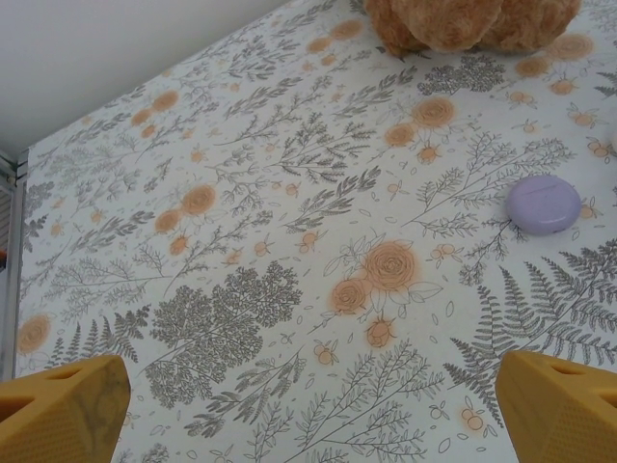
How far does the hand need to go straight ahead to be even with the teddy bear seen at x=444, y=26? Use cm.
29.0 centimeters
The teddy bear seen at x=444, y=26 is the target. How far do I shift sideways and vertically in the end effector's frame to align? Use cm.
right 11.2 centimeters and up 9.2 centimeters
